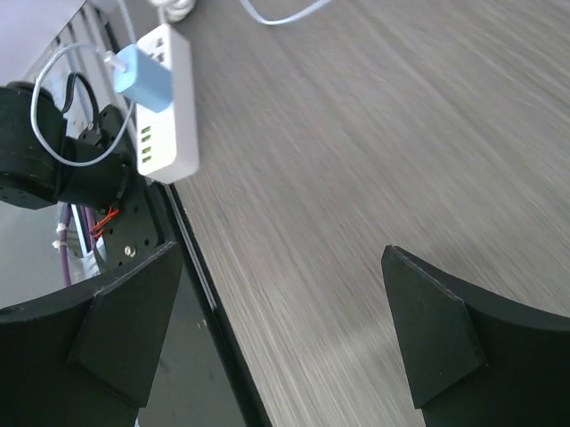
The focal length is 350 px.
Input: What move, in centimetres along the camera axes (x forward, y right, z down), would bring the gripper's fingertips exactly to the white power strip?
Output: (16.6, -10.6, -9.0)
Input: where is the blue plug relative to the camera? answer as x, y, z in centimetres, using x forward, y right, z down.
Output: (29.7, -12.1, -11.2)
